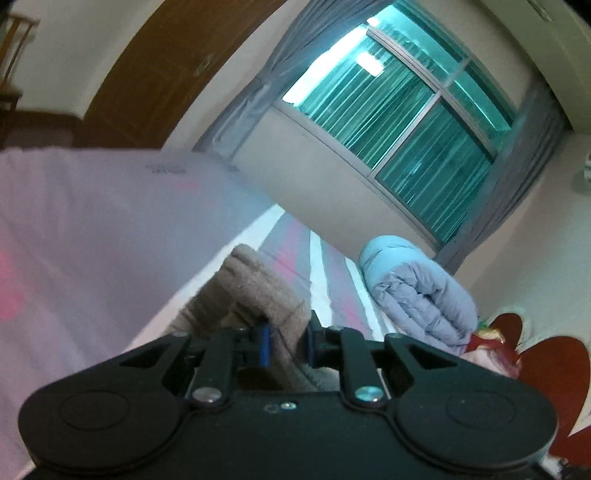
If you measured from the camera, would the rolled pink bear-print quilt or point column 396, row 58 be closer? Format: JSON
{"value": null}
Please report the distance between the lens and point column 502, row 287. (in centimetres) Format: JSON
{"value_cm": 155}
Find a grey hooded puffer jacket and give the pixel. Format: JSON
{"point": null}
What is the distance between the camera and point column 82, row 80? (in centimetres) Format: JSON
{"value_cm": 127}
